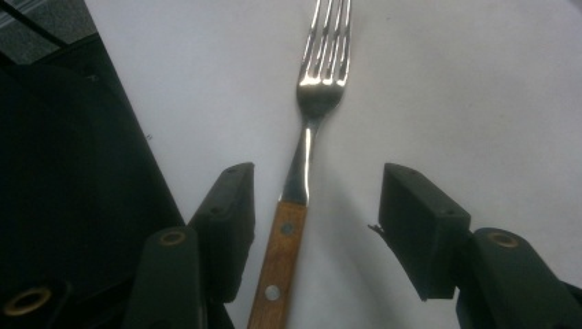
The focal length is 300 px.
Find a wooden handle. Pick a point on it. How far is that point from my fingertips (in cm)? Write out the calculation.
Where the fingertips would meet: at (313, 187), depth ≈ 11.2 cm
Wooden handle: at (273, 277), depth ≈ 12.9 cm
Forward = object depth − fingertip depth = 12.9 − 11.2 = 1.7 cm
Right of the fingertips ≈ -1.6 cm
Down from the fingertips ≈ 4.1 cm
Total distance = √(forward² + right² + down²) = √(1.7² + (-1.6)² + 4.1²) = 4.7 cm
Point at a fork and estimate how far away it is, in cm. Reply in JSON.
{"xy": [324, 69], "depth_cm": 15.2}
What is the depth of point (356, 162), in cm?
14.1
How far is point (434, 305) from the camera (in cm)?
12.6
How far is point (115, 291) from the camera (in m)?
0.061
